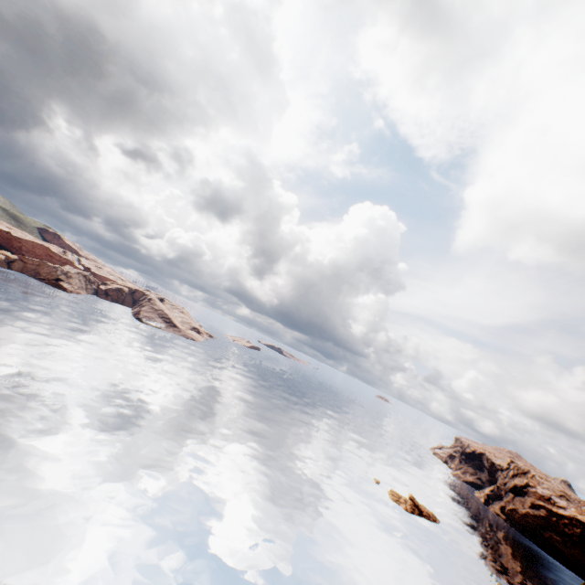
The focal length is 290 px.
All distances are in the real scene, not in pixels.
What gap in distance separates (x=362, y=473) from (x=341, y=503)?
65.5 ft

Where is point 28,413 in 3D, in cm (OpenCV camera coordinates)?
(-3133, 1439, 3475)

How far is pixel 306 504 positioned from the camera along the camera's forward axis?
42938 millimetres

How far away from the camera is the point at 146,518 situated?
2778cm

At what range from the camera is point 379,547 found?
40.5m

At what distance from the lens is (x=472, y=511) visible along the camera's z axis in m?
74.8

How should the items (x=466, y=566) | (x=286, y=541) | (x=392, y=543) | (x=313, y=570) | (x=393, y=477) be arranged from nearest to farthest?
(x=313, y=570)
(x=286, y=541)
(x=392, y=543)
(x=466, y=566)
(x=393, y=477)

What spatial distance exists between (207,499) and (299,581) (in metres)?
12.6

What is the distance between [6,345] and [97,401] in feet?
65.2

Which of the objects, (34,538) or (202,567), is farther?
(202,567)

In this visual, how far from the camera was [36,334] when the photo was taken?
59031 mm

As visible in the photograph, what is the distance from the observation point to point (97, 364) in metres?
58.1

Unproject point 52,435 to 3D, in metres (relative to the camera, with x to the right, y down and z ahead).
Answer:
(-27.04, 16.12, 32.97)

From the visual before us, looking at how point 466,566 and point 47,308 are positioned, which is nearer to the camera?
point 466,566

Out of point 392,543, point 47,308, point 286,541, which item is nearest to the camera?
point 286,541

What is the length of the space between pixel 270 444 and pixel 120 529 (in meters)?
35.6

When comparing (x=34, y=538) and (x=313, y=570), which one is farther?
(x=313, y=570)

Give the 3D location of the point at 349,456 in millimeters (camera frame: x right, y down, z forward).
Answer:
(14294, 41054, 73188)

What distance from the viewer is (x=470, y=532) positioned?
6056 centimetres

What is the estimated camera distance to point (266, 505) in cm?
3828

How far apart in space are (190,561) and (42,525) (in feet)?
39.9

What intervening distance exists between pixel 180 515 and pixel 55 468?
13.1 meters

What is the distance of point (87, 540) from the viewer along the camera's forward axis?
23203mm
